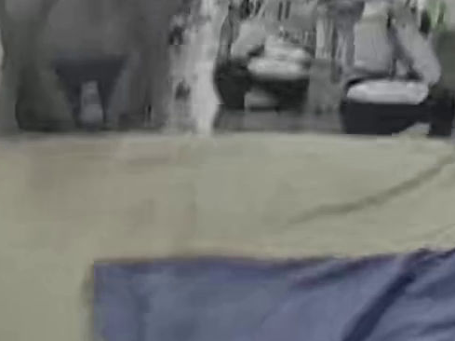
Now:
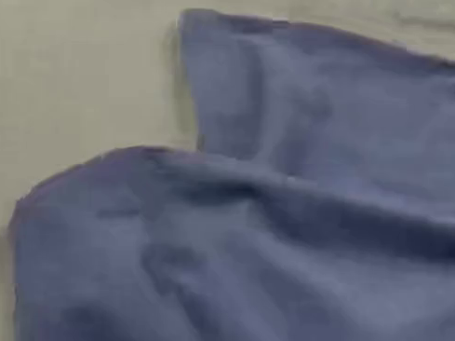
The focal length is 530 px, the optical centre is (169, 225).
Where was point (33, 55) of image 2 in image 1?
out of view
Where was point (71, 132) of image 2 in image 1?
out of view
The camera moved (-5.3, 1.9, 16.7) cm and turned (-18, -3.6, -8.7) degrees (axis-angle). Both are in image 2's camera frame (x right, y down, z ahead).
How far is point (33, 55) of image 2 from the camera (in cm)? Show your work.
Same point in image 1: out of view, so can't triangulate
Depth ~ 34.8 cm
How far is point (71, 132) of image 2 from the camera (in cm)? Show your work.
Same point in image 1: out of view, so can't triangulate
Depth ~ 27.6 cm
